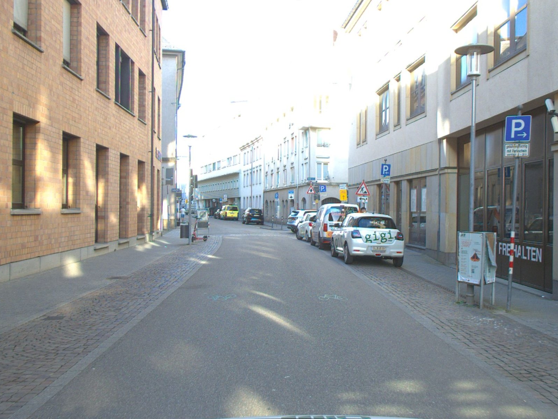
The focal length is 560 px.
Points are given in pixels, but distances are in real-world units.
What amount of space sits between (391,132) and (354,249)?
1045 centimetres

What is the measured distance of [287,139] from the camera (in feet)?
179

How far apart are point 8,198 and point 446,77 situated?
13629mm

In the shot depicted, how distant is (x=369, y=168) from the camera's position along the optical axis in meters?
29.5

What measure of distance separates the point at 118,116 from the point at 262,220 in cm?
3799

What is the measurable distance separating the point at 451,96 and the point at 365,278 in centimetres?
789

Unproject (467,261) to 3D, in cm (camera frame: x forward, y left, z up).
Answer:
(1004, -340, -89)

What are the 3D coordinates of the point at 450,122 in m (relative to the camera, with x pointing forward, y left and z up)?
(18.11, -5.58, 2.70)

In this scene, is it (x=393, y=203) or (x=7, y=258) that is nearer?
(x=7, y=258)

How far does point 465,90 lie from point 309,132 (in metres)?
29.8

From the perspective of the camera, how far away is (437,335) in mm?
7083

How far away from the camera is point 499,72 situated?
14294 millimetres

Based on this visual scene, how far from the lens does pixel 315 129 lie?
1815 inches

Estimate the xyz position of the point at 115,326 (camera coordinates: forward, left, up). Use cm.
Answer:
(779, 223, -152)

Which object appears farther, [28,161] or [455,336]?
[28,161]

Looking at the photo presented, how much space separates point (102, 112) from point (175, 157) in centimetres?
2553

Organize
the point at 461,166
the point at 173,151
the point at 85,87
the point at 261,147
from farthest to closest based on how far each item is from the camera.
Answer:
the point at 261,147 → the point at 173,151 → the point at 461,166 → the point at 85,87

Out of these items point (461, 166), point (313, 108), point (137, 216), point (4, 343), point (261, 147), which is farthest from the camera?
point (261, 147)

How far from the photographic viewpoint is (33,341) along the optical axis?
7008 mm

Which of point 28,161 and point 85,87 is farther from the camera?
point 85,87

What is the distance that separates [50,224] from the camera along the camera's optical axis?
47.5 ft

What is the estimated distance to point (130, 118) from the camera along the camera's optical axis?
74.4 feet

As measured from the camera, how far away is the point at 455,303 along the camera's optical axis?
32.4 ft
